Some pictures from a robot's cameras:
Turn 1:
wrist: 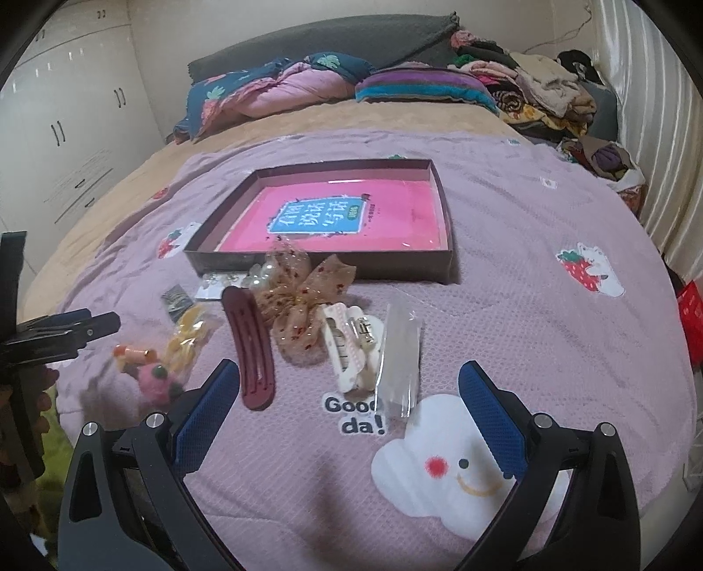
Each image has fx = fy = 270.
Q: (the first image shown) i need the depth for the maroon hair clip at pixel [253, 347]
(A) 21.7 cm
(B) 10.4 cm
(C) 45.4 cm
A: A
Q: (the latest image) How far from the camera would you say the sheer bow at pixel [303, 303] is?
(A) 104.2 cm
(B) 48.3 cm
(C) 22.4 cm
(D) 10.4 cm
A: C
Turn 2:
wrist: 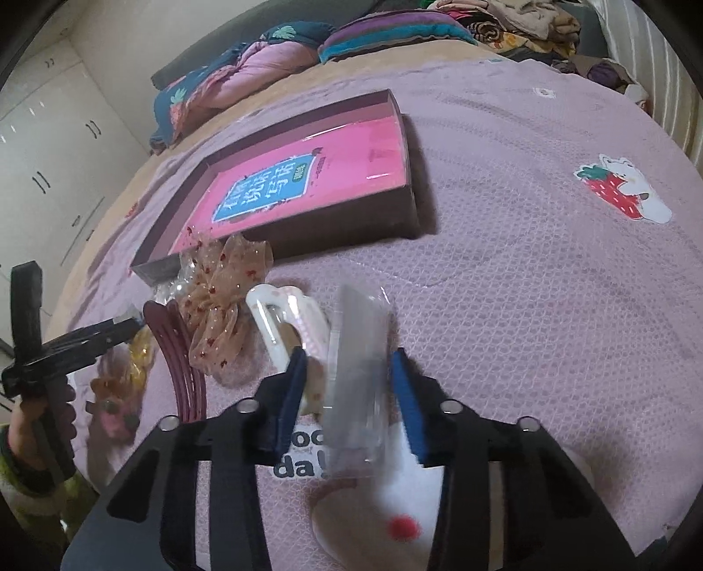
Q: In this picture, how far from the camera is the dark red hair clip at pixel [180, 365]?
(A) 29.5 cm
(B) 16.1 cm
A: B
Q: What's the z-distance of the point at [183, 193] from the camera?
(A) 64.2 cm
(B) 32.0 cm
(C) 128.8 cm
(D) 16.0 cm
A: B
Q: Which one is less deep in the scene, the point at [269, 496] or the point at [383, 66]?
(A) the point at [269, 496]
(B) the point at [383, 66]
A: A
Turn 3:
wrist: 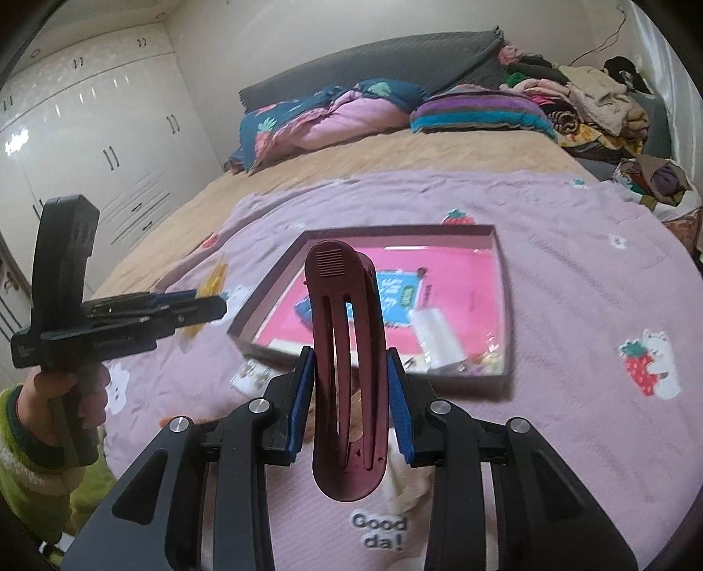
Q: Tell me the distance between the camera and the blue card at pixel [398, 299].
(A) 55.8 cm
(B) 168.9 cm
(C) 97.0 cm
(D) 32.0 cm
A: D
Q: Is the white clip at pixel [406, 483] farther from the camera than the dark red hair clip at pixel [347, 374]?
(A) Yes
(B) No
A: A
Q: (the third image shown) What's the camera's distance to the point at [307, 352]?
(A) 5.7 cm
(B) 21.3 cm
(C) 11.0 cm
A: C
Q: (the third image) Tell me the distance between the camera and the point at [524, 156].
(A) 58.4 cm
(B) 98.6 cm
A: A
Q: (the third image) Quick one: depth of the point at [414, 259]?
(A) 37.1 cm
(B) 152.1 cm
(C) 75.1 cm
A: A
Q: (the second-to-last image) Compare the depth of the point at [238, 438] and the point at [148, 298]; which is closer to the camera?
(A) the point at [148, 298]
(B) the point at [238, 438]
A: B
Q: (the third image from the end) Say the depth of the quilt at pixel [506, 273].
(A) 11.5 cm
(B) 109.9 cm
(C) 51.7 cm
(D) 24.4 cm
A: D
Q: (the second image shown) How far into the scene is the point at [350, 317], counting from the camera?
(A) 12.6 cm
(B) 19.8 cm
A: A
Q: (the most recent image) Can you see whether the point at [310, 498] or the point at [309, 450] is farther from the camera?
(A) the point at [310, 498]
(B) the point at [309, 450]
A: B
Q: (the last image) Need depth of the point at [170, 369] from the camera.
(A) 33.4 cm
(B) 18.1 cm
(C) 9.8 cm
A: A
